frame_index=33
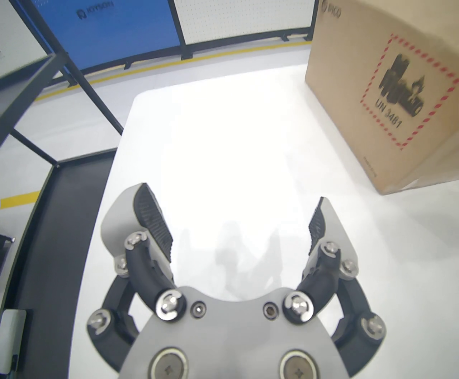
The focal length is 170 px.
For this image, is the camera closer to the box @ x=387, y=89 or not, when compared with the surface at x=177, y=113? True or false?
true
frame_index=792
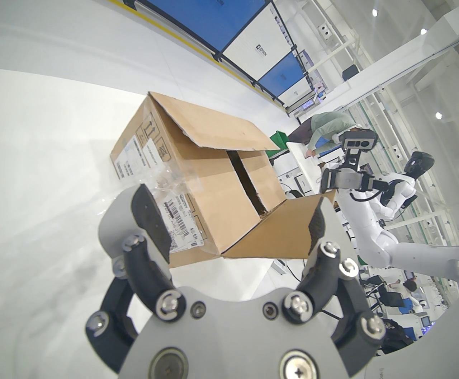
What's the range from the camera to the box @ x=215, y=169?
0.261m
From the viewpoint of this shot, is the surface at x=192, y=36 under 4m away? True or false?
true
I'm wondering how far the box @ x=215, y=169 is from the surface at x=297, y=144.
1.912m
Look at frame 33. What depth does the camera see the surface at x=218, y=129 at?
0.318m
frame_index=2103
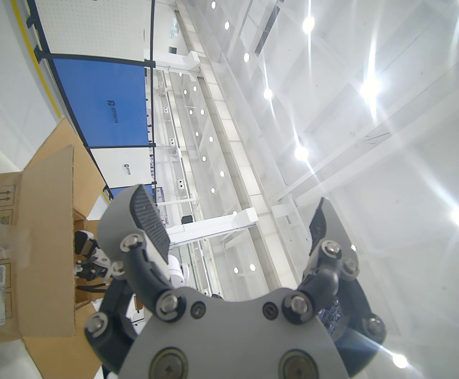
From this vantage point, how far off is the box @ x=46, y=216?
0.192m
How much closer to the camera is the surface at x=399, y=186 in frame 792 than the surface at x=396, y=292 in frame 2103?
1.454m
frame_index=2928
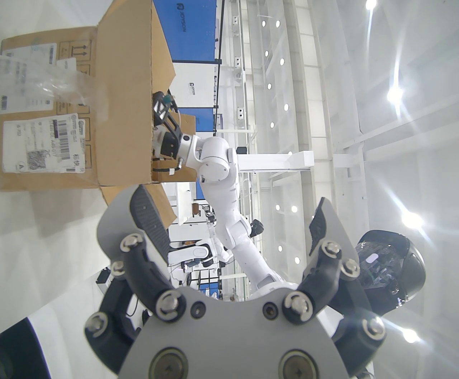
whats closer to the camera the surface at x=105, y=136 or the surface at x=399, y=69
the surface at x=105, y=136
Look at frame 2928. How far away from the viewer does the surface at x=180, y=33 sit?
2.196m
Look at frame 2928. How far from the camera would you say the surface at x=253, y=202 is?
7.080m
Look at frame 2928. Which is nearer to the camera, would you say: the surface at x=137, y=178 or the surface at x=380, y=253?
the surface at x=137, y=178
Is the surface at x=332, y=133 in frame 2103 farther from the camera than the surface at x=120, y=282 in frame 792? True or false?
true
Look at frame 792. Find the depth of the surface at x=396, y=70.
3.506m
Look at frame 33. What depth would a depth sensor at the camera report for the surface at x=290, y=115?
0.322m
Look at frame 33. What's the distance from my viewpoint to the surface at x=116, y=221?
0.087m
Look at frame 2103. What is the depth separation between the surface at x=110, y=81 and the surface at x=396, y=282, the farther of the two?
0.942m
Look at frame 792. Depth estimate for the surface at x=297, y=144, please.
1.952m
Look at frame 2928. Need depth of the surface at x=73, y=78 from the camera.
0.192m
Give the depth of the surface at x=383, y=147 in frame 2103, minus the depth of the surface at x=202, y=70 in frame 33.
1.042m
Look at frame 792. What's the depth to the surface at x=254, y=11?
2.184m
